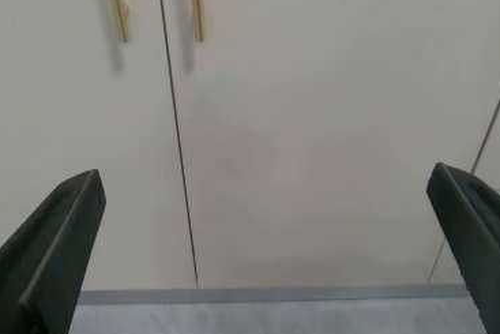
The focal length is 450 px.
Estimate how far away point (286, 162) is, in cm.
59.4
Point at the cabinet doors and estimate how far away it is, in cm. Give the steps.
Location: (278, 115)
Endpoints: (181, 119), (488, 119)
Size in pixels = 488 − 181 = 307 px
Physical size ≈ 38.7 cm
Distance from the camera = focal length × physical size ÷ size in pixels = 450 × 38.7 ÷ 307 = 56.7 cm
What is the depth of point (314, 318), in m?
0.840
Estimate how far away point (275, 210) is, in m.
0.649
